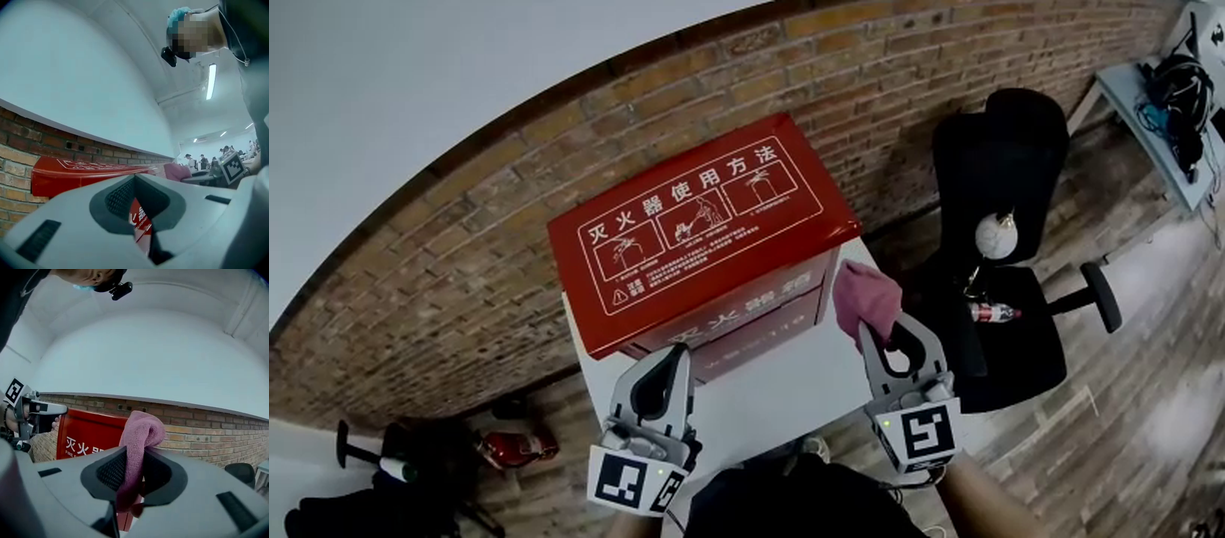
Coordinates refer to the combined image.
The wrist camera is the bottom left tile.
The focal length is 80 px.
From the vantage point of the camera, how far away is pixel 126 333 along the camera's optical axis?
2.262 ft

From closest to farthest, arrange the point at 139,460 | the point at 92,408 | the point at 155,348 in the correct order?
the point at 139,460 → the point at 155,348 → the point at 92,408

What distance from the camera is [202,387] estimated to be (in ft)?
1.475

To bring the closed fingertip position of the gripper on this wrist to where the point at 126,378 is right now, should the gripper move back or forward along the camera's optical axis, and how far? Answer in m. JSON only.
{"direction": "forward", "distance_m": 0.440}

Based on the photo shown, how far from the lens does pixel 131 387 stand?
52.2 cm

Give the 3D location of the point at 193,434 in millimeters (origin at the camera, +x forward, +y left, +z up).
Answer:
(495, -450, -234)

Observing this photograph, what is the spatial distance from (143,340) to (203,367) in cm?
56.9

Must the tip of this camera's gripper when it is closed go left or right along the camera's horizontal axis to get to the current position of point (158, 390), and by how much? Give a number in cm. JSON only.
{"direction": "right", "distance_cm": 15.9}

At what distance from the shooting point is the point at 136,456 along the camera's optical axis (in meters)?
0.081

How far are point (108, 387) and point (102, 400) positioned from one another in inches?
7.65

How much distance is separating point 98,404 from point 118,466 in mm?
684

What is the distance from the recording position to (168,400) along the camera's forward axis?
0.465m

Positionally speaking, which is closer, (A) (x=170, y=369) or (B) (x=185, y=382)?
(B) (x=185, y=382)

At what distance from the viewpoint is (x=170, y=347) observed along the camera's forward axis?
1.857 feet

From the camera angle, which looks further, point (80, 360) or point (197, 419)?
point (80, 360)

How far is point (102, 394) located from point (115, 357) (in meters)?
0.327

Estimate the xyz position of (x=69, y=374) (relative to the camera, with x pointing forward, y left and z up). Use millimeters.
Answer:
(657, 659, 296)

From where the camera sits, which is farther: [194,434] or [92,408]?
[92,408]

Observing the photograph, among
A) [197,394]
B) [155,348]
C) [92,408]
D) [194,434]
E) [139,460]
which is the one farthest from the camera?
[92,408]

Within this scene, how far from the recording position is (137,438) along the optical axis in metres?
0.089

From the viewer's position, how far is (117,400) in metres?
0.657

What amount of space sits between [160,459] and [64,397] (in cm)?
113.0

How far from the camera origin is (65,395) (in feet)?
2.586

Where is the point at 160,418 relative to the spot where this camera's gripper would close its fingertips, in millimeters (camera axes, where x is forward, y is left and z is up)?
(466, -199, -49)

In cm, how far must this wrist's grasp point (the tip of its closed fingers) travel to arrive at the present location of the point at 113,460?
4.1

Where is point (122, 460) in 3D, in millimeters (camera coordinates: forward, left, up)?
(78, 14, -65)

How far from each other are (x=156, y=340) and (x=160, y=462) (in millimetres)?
853
